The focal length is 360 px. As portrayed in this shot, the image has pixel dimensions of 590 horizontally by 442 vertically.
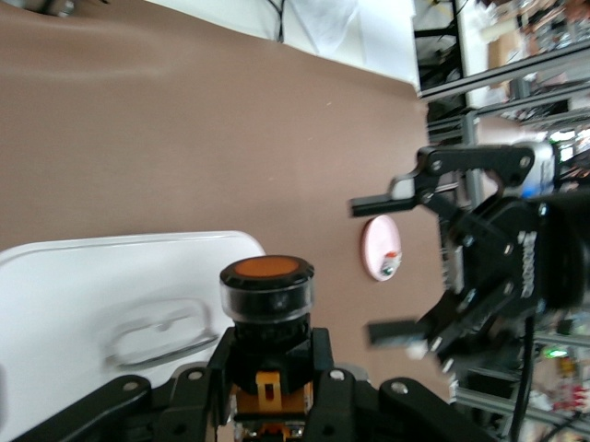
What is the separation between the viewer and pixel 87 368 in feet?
1.071

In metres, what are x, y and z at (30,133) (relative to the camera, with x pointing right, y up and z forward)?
(-0.324, 0.111, 0.430)

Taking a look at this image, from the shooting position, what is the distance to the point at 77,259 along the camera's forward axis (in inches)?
12.82

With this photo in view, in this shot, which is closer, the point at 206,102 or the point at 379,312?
the point at 206,102

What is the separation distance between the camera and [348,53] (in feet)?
3.152

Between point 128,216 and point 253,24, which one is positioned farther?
point 253,24

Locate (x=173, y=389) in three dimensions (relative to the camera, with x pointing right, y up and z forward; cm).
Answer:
(-3.9, -5.2, 11.1)

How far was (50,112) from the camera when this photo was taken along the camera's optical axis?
44.5 cm

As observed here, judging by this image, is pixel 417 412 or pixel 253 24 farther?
pixel 253 24

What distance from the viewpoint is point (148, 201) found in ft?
1.750

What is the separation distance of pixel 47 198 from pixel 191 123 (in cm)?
24.6

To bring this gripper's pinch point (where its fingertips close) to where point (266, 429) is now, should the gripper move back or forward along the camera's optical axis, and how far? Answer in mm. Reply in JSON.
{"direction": "back", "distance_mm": 32}

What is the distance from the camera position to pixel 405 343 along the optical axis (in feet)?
0.720

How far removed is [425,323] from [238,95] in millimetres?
578

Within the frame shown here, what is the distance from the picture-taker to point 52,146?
0.445m

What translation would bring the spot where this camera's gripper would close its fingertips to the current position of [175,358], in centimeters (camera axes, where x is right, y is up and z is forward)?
(-12.1, -8.2, 21.9)

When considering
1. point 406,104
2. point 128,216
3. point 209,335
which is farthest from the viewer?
point 406,104

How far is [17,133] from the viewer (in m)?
0.421

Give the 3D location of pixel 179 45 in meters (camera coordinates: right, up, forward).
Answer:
(-0.196, 0.296, 0.585)

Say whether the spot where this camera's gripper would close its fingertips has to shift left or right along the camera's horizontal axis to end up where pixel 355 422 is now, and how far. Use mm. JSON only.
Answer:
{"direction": "right", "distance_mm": 25}

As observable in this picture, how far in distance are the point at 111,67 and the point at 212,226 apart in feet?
0.913

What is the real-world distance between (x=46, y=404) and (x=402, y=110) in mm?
1175

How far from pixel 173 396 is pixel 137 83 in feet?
1.769

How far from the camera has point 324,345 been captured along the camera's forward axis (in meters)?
0.141

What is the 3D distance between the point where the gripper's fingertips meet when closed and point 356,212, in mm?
109

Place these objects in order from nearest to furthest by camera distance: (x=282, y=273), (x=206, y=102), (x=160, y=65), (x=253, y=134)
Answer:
(x=282, y=273) < (x=160, y=65) < (x=206, y=102) < (x=253, y=134)

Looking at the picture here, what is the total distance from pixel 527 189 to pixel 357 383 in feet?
0.511
